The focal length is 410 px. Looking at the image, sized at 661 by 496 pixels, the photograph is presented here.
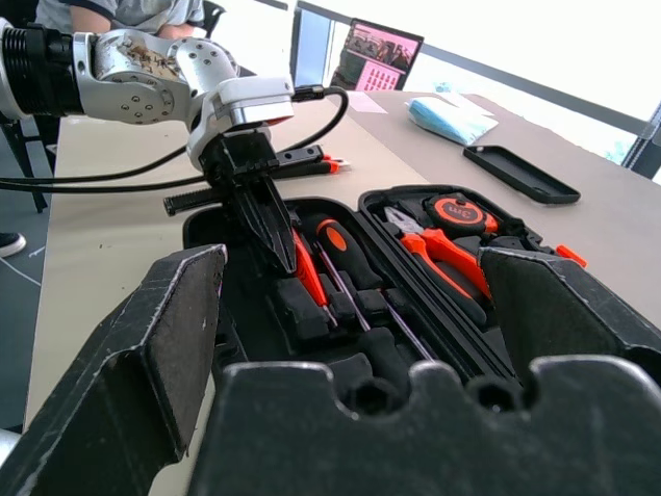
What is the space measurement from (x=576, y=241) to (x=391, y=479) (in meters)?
0.477

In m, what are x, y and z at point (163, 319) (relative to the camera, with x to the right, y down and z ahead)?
(-0.026, 0.011, 0.064)

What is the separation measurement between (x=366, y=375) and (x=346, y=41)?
1.101 metres

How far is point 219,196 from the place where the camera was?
0.300 metres

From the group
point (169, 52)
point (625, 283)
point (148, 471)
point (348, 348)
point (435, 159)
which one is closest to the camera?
point (148, 471)

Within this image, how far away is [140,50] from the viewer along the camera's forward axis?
0.296 metres

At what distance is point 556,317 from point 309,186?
38.3 centimetres

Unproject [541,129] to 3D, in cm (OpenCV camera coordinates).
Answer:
(40.0, -22.5, 77.8)

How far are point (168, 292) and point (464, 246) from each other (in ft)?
0.990

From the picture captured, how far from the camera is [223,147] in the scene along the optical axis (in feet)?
0.914

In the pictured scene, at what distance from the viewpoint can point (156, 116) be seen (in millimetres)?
316

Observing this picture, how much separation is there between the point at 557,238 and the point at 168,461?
463 millimetres

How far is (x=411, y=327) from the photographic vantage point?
27.0 centimetres

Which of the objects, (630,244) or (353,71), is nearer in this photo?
(630,244)

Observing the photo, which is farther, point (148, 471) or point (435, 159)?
point (435, 159)

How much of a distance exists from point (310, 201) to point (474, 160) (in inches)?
12.56

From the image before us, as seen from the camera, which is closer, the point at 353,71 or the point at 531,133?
the point at 531,133

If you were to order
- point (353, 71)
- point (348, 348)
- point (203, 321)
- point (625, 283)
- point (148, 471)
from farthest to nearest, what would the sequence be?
point (353, 71) > point (625, 283) > point (348, 348) > point (203, 321) > point (148, 471)

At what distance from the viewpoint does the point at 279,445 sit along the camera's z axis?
4.4cm

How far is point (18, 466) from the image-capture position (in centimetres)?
4.9

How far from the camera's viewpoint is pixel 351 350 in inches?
9.68

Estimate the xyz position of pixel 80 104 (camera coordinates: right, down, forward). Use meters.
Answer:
(-0.182, -0.105, 0.295)

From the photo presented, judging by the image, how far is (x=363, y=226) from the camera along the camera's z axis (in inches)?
13.24
